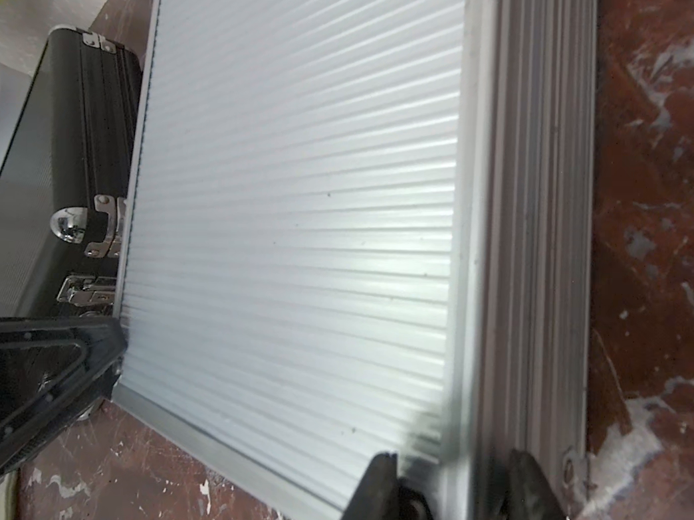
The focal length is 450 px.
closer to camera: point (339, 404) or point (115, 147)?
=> Point (339, 404).
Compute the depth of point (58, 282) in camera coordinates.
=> 13.8 inches.
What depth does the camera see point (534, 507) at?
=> 2.9 inches.
